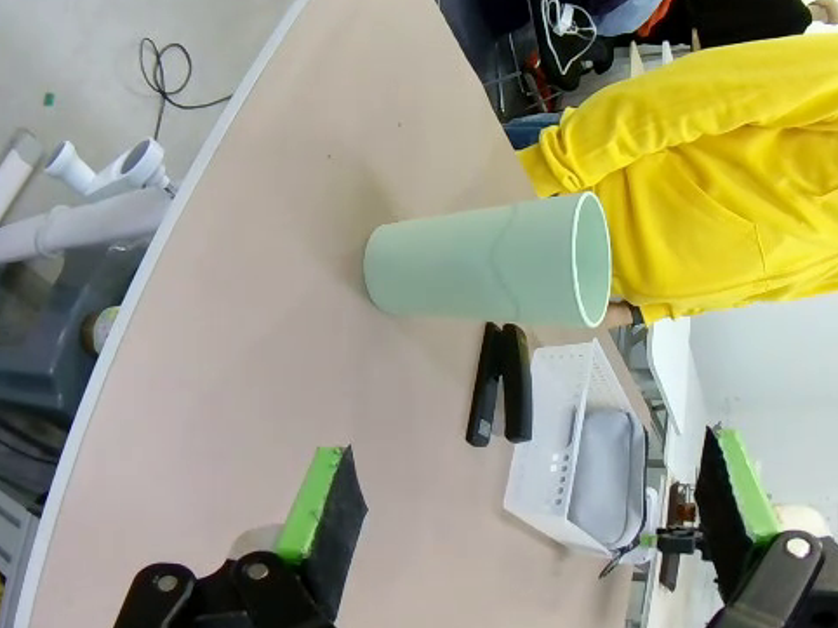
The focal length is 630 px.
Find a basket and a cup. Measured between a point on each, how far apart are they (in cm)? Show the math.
Basket: pixel (576, 381), depth ≈ 68.0 cm
Cup: pixel (529, 261), depth ≈ 37.7 cm
Offset across the image ≈ 14.0 cm
Depth offset = 68.0 - 37.7 = 30.3 cm
Straight-line distance = √(offset across the image² + depth offset²) = √(14.0² + 30.3²) = 33.4 cm
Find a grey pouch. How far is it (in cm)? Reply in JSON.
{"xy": [611, 470], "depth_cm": 76.9}
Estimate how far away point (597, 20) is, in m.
2.323
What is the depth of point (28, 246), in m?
0.710
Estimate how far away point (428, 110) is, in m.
0.534
